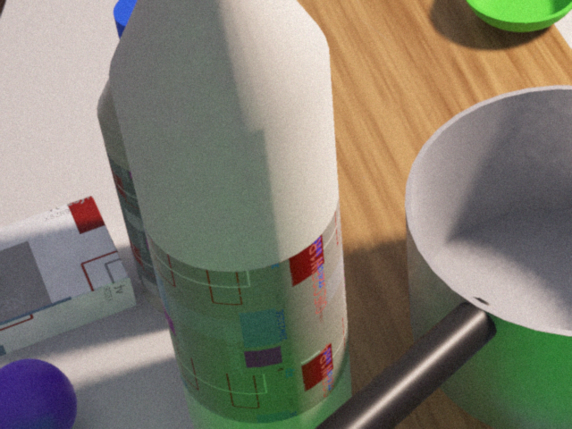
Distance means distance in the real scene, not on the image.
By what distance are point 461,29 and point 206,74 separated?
43.6 centimetres

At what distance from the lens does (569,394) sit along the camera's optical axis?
589mm

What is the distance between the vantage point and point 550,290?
688 mm

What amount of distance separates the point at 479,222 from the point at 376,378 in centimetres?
21.6

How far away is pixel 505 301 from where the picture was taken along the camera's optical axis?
0.685 meters

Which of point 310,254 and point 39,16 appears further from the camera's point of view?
point 39,16

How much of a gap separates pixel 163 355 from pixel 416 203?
0.541ft

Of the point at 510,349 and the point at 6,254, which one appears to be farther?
the point at 6,254

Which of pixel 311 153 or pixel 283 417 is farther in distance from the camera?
pixel 283 417

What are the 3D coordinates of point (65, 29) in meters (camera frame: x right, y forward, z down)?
(-0.159, 0.889, -0.134)

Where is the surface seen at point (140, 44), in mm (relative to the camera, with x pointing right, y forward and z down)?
(-54, 461, -64)

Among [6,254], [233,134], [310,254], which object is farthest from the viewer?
[6,254]

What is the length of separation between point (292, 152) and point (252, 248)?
5.0 centimetres

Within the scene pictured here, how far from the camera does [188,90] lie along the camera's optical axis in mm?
455

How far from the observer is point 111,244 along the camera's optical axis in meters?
0.708

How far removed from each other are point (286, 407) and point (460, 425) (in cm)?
10.1

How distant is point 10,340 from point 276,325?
0.205 meters

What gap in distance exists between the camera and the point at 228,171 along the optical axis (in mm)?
473

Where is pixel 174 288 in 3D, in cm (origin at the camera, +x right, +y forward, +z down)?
(-4.9, 54.3, 3.2)

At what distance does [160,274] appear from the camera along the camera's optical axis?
1.805 feet

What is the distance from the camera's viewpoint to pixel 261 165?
47.5cm

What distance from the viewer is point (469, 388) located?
2.047ft

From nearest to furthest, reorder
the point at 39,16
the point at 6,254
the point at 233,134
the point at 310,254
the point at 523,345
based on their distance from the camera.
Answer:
the point at 233,134, the point at 310,254, the point at 523,345, the point at 6,254, the point at 39,16
